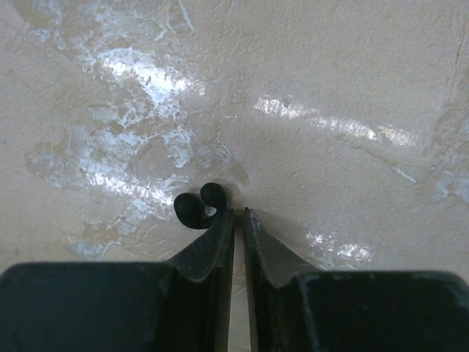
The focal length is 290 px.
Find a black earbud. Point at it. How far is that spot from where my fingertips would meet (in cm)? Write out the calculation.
Where the fingertips would meet: pixel (237, 215), depth ≈ 14.9 cm
Black earbud: pixel (189, 208), depth ≈ 15.0 cm
Ahead = object depth − fingertip depth = 15.0 − 14.9 = 0.1 cm
Right of the fingertips ≈ -2.5 cm
Down from the fingertips ≈ -0.3 cm
Straight-line distance = √(ahead² + right² + down²) = √(0.1² + (-2.5)² + (-0.3)²) = 2.5 cm
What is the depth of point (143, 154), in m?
0.15
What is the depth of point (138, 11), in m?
0.14
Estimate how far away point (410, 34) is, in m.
0.13
